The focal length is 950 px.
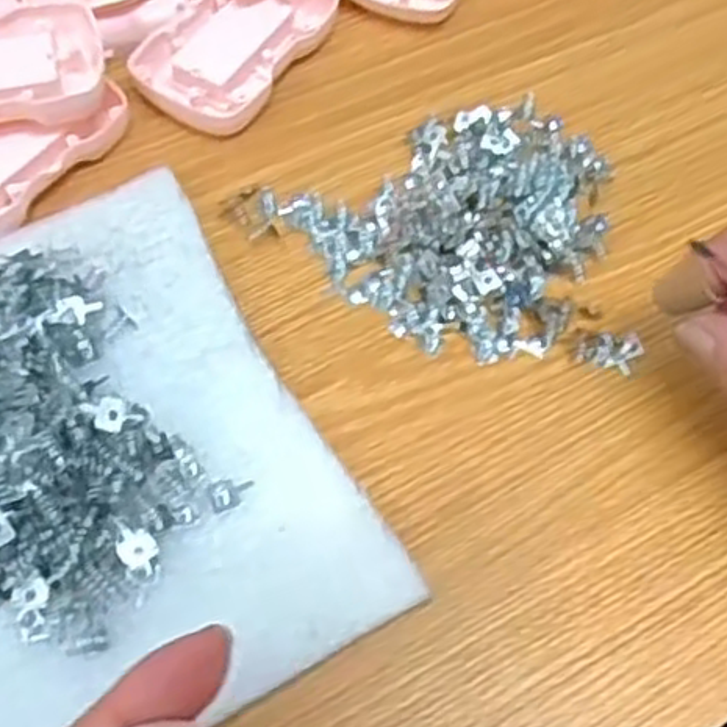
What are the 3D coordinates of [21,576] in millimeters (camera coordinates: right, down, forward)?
(-97, 60, 274)

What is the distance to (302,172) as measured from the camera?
1.234ft

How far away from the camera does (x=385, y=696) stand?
0.280 metres

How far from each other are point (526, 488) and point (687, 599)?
0.195ft

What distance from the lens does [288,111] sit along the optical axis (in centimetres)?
39.2

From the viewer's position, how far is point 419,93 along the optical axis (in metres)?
0.398

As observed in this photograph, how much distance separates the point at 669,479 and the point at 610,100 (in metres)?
0.175

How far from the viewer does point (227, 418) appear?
311 mm

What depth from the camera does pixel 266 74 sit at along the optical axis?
38.6cm

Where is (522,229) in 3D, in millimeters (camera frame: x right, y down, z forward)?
(60, -50, 355)

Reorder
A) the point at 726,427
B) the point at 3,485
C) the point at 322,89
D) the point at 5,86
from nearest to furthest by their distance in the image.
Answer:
the point at 3,485 < the point at 726,427 < the point at 5,86 < the point at 322,89

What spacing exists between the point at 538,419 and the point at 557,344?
0.101ft

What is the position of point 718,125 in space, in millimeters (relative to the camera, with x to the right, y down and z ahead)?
(147, -99, 391)

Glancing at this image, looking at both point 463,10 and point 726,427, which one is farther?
point 463,10

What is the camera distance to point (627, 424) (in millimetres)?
326

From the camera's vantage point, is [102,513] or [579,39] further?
[579,39]

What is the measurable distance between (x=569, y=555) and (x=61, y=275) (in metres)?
0.194

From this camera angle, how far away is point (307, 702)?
0.278 meters

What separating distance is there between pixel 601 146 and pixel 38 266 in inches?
8.89

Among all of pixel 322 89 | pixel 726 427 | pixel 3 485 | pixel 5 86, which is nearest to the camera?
pixel 3 485

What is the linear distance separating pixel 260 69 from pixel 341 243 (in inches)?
3.50

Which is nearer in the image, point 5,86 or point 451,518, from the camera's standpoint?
point 451,518

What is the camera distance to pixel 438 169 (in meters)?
0.366
